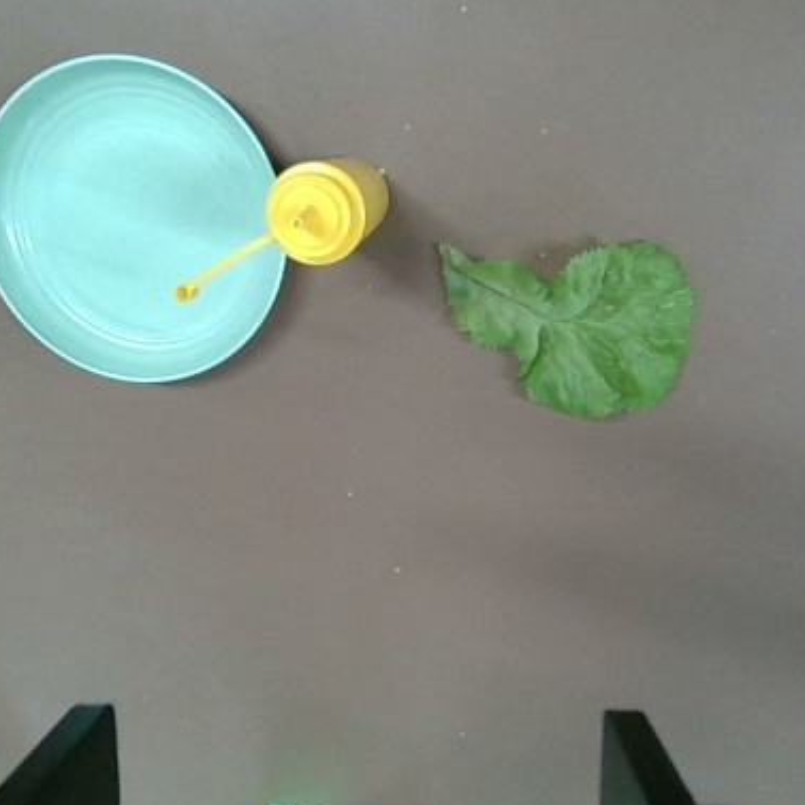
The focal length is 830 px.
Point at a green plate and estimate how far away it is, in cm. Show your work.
Pixel: (118, 214)
Opposite edges: (106, 54), (145, 382)
Apparent size = √((145 - 106)² + (382 - 54)²) = 330 px
Real size ≈ 19.9 cm
Distance = focal length · real size / apparent size = 830 · 19.9 / 330 = 50.1 cm
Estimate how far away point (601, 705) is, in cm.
62.7
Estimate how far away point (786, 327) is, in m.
0.526
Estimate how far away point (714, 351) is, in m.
0.534
